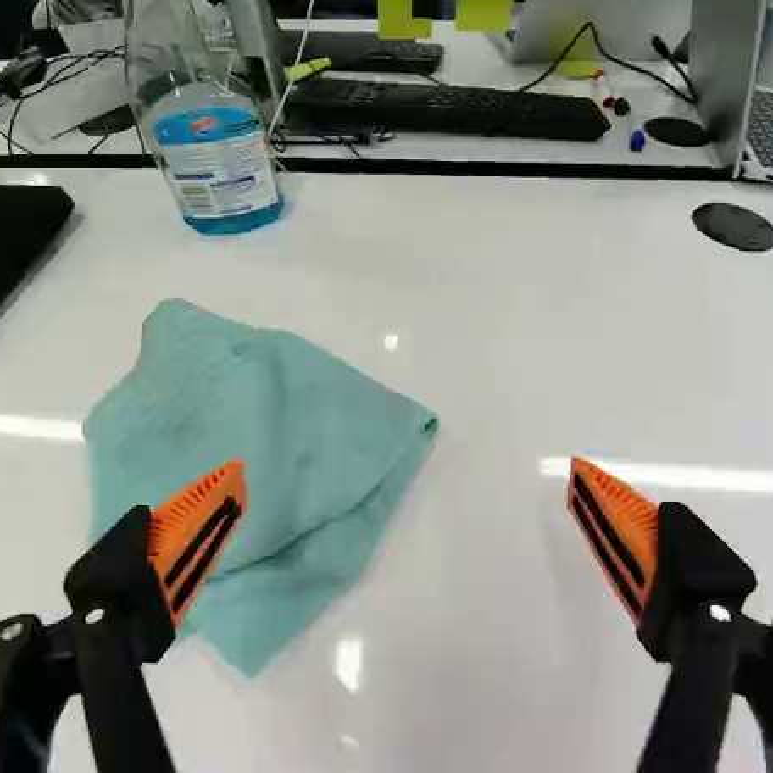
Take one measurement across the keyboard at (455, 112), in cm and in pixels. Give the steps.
True span ≈ 43.1 cm
Endpoints: (289, 101), (609, 123)
Span in pixels = √((609 − 289)² + (123 − 101)²) = 321 px
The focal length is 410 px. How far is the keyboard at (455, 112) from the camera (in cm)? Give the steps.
Distance from the camera = focal length × true span ÷ span in pixels = 410 × 43.1 ÷ 321 = 55.0 cm
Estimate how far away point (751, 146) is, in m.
0.519
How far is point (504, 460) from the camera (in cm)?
28.0
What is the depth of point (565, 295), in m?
0.385
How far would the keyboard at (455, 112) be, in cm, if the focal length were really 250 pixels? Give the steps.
Distance from the camera = focal length × true span ÷ span in pixels = 250 × 43.1 ÷ 321 = 33.6 cm
